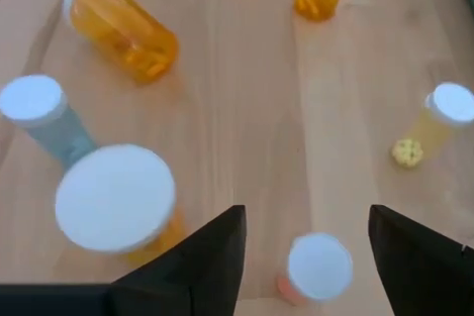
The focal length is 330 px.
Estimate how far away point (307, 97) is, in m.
0.24
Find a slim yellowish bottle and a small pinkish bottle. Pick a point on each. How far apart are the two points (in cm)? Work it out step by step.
Slim yellowish bottle: pixel (438, 121), depth ~ 17.8 cm
Small pinkish bottle: pixel (316, 267), depth ~ 12.7 cm
Offset across the image ~ 9.7 cm
Depth offset = 17.8 - 12.7 = 5.1 cm
Straight-line distance = sqrt(offset across the image**2 + depth offset**2) = sqrt(9.7**2 + 5.1**2) = 11.0 cm
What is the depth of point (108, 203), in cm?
12.5
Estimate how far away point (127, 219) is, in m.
0.12
